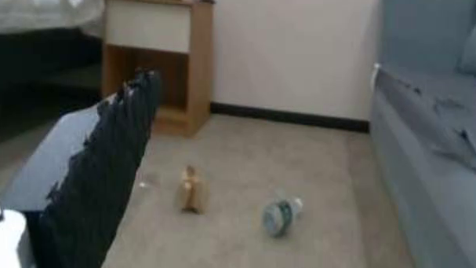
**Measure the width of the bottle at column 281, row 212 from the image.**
80 mm

